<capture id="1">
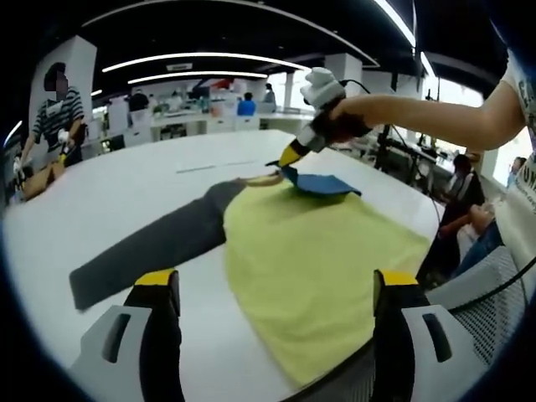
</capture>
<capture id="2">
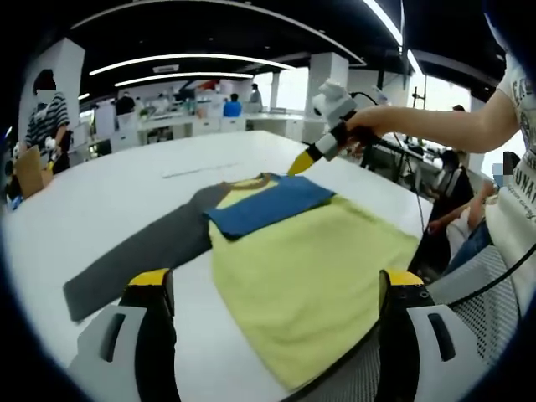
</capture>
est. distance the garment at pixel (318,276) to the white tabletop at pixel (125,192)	51.2 cm
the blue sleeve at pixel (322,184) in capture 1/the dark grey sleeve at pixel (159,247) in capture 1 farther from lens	the blue sleeve
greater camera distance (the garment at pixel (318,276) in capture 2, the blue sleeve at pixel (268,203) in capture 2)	the blue sleeve
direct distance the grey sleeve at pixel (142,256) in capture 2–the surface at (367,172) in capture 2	76.3 cm
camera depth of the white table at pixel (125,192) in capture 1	35.6 cm
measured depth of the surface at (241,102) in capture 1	244.0 cm
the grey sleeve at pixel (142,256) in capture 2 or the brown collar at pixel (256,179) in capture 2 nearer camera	the grey sleeve
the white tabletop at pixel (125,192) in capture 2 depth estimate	36.5 cm
